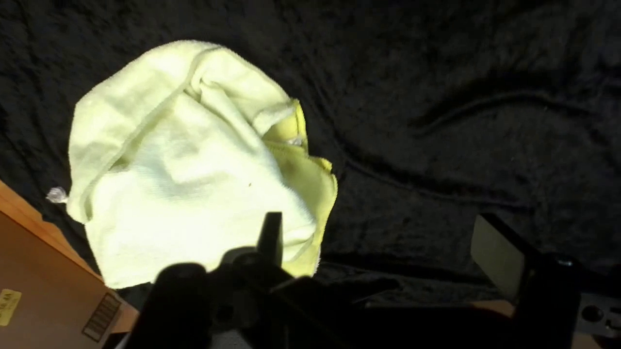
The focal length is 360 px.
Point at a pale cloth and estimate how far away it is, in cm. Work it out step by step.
Position in the image: (179, 188)
Endpoints: (70, 170), (308, 154)
Size in pixels = sqrt((308 - 70)^2 + (170 - 154)^2) = 239 px
Real size ≈ 22.0 cm
Distance from the camera = focal length * real size / size in pixels = 360 * 22.0 / 239 = 33.1 cm
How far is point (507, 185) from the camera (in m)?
0.39
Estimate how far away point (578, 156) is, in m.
0.35
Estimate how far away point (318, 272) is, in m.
0.52
